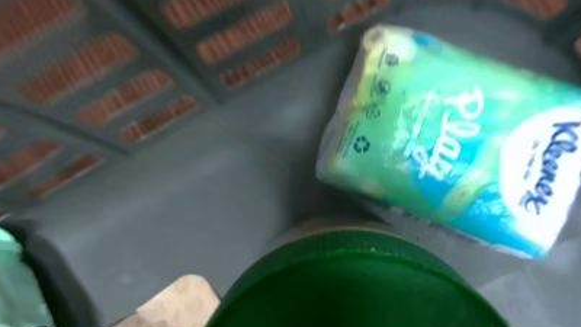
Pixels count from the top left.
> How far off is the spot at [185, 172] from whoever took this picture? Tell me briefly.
Depth: 6.6 in.
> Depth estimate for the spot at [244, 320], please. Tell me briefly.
Looks like 2.9 in.
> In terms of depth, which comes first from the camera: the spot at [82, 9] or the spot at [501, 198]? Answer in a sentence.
That's the spot at [82, 9].
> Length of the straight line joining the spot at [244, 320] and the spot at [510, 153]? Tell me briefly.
Close to 3.8 in.
